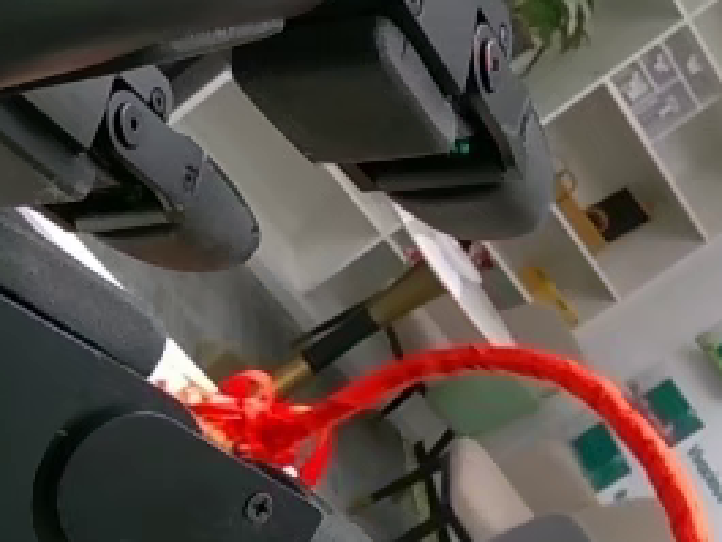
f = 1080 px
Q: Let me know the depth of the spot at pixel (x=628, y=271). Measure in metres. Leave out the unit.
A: 4.20
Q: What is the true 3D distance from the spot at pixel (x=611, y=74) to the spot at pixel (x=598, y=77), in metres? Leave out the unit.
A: 0.05
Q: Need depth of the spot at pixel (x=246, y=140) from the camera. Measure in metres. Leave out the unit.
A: 3.89
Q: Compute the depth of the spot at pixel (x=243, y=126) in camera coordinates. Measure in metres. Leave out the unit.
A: 3.87
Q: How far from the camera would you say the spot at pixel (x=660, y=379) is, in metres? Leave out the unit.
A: 3.71
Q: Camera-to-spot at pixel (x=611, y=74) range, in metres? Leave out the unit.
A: 3.71
